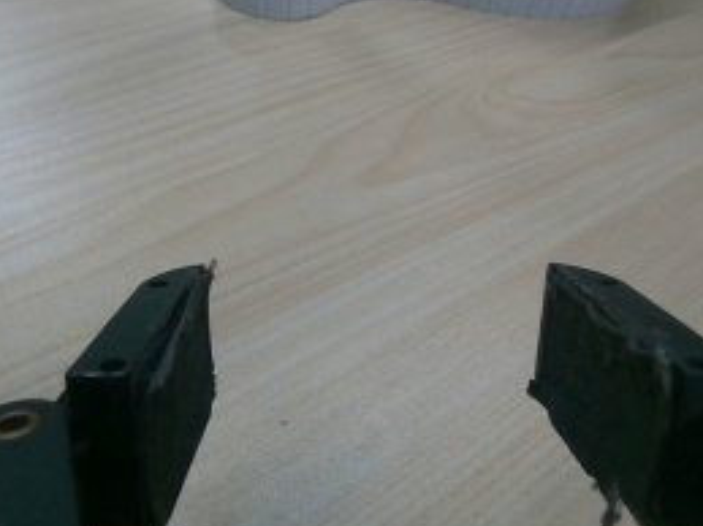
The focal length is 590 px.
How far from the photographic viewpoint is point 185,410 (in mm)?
83

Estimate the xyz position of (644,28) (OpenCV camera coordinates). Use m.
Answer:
(0.148, -0.119, 0.303)

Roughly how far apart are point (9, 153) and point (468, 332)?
15.2 centimetres

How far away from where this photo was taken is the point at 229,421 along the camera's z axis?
0.441ft

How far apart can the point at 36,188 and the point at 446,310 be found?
12.7cm

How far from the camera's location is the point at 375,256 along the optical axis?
0.574ft

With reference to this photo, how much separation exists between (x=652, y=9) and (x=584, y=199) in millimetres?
182

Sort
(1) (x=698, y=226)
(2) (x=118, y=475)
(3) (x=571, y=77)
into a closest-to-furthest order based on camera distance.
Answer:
(2) (x=118, y=475) < (1) (x=698, y=226) < (3) (x=571, y=77)

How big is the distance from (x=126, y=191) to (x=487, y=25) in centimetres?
19.3

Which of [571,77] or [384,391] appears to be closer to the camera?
[384,391]

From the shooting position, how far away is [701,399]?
68 mm

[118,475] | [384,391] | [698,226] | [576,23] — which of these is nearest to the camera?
[118,475]

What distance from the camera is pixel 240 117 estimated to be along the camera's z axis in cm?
21.1

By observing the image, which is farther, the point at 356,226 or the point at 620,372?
the point at 356,226

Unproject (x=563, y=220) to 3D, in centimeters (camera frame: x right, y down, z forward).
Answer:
(6.9, -1.4, 19.7)

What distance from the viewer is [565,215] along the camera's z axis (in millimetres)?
199

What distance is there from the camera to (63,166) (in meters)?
0.182

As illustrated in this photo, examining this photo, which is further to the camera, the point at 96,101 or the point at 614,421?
the point at 96,101

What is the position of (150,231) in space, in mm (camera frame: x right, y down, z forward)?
(-59, -9, 169)

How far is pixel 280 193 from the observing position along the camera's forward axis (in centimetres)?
18.7

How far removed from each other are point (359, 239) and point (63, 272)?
0.084m

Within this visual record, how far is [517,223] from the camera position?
7.60 inches
